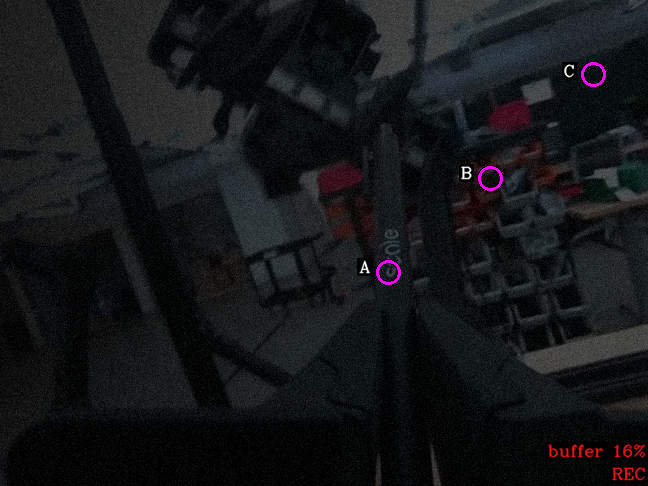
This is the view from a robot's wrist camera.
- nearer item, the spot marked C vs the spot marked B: the spot marked B
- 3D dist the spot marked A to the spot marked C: 5.19 m
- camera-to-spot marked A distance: 0.10 m
